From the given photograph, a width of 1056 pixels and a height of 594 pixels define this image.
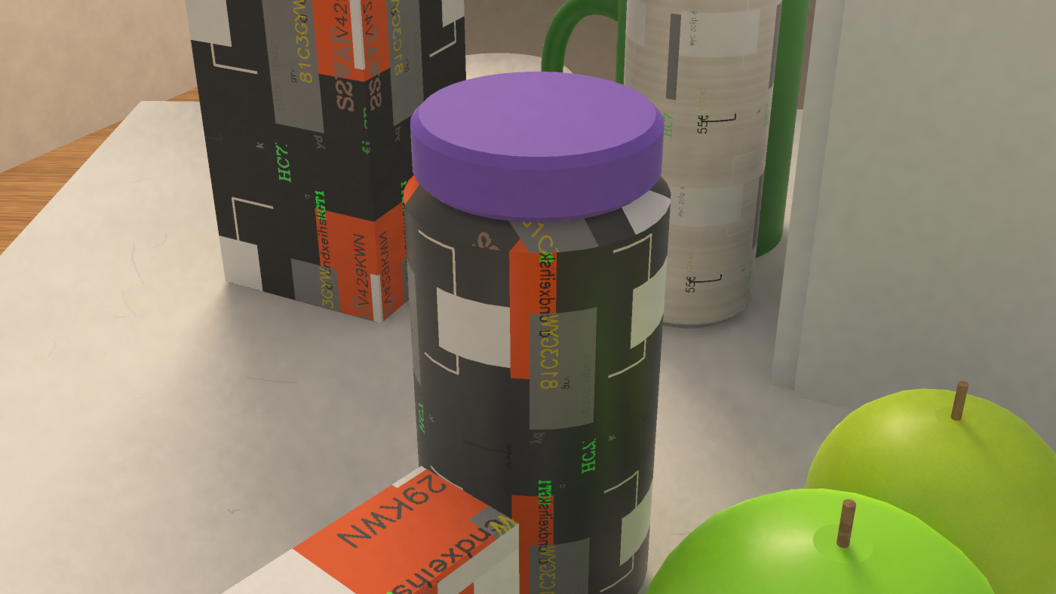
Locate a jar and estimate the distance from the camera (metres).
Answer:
[542, 313], 0.260 metres

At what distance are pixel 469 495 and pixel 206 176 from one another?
374 millimetres

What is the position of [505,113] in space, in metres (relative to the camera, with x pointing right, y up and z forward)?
(-0.005, 0.041, 0.268)

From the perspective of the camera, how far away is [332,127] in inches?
16.68

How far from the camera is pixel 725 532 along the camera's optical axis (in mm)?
249

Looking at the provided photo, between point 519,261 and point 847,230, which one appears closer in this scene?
point 519,261

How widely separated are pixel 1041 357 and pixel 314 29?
0.852 ft

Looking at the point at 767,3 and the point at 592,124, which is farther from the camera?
the point at 767,3

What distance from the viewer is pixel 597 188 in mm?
251

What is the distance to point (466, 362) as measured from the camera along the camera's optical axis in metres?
0.271

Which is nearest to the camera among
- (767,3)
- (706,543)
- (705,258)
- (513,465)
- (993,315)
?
(706,543)

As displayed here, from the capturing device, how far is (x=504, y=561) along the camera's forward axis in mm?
242

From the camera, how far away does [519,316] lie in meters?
0.261

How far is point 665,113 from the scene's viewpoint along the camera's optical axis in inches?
16.17

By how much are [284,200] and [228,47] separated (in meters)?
0.059

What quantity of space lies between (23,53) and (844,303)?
108.03 inches

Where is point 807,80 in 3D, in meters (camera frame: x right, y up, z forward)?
(0.085, 0.066, 0.365)

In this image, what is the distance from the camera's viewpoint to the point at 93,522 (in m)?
0.357
